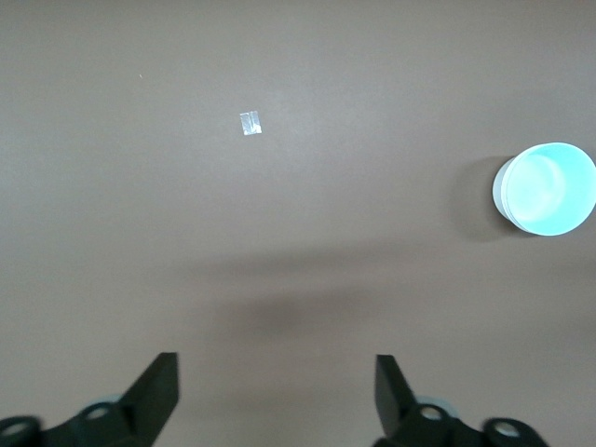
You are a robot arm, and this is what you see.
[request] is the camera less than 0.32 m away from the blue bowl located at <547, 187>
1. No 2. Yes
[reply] 1
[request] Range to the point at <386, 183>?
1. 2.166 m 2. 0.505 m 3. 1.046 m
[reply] 2
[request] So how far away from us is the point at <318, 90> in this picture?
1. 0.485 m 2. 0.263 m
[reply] 1
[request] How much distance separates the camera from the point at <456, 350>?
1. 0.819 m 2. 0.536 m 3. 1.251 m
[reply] 2
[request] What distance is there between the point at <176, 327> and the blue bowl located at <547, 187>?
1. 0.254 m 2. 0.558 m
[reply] 2
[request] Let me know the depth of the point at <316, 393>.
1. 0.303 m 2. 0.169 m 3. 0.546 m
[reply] 3
